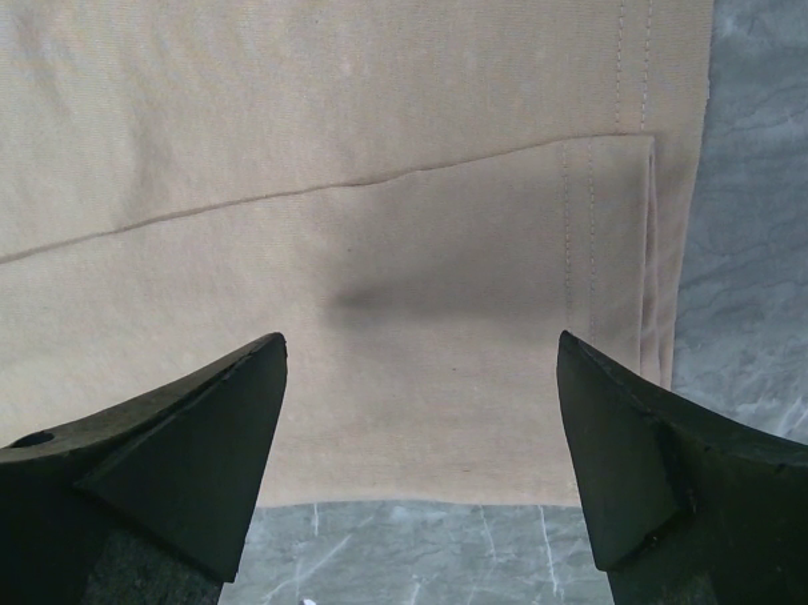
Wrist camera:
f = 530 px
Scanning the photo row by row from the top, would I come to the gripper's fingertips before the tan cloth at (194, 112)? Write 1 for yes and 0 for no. 0
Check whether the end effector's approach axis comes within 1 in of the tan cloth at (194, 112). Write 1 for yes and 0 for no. 0
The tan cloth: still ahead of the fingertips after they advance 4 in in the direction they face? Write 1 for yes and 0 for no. 0
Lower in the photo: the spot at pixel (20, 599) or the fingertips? the spot at pixel (20, 599)
